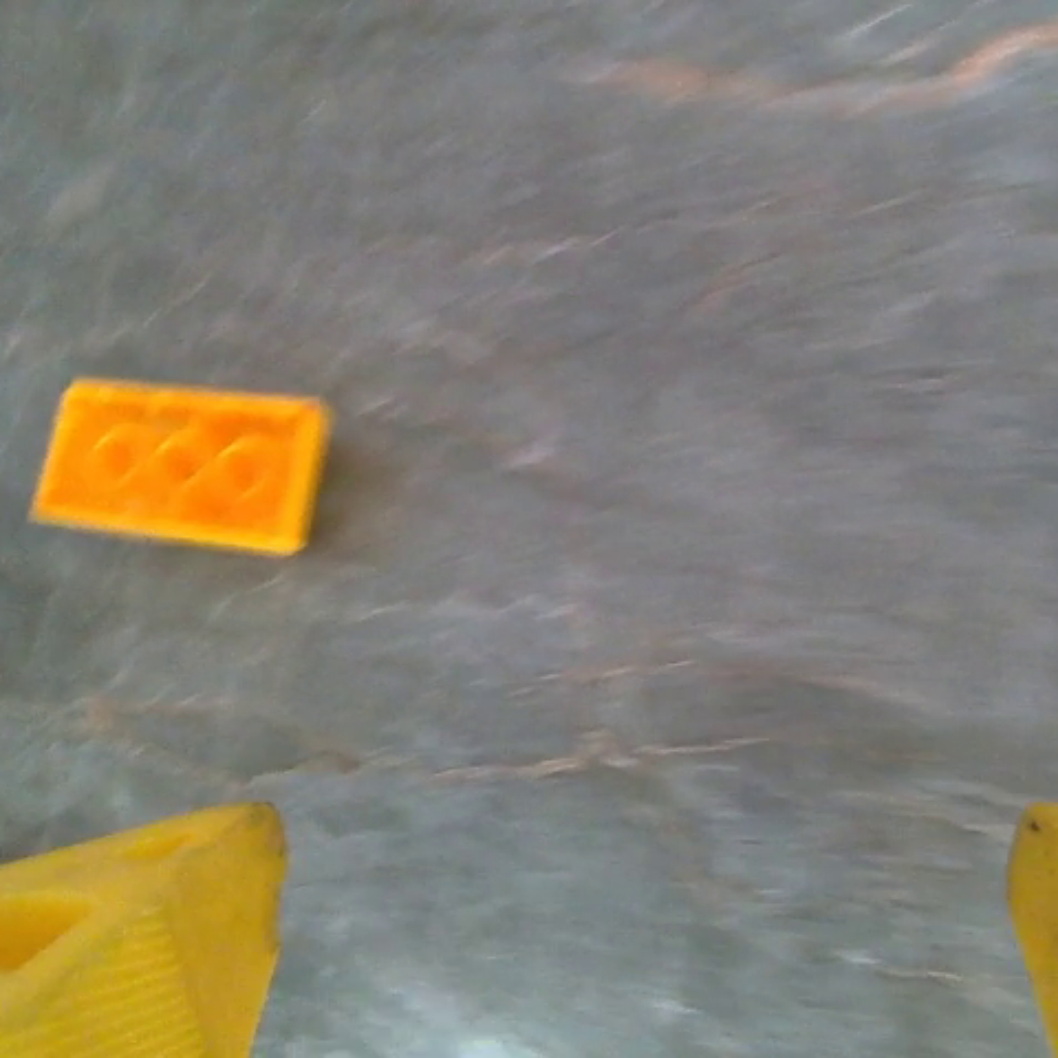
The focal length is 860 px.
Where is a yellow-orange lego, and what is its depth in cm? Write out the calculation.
Location: (219, 468)
Opposite edges: (171, 538), (190, 389)
Size in the image = sqrt((190 - 171)^2 + (538 - 389)^2) = 150 px
Real size ≈ 3.4 cm
Depth = focal length * real size / size in the image = 860 * 3.4 / 150 = 19.5 cm
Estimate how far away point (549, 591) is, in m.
0.19
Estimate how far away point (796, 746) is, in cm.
17.8
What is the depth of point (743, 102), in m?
0.21
